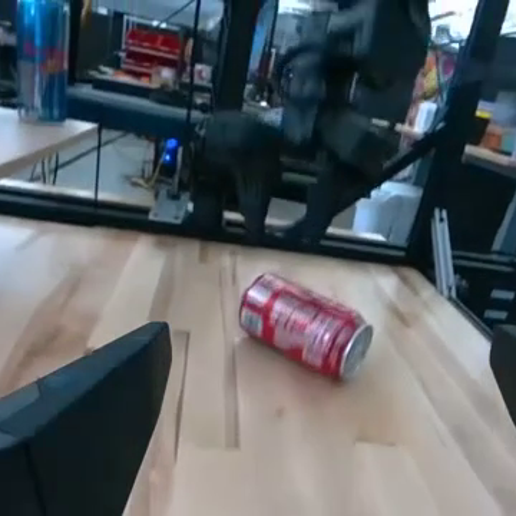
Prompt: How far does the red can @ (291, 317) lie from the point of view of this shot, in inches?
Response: Approximately 17.2 in.

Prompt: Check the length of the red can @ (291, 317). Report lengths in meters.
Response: 0.131 m or so.

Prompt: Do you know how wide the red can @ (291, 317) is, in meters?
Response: Just about 0.064 m.

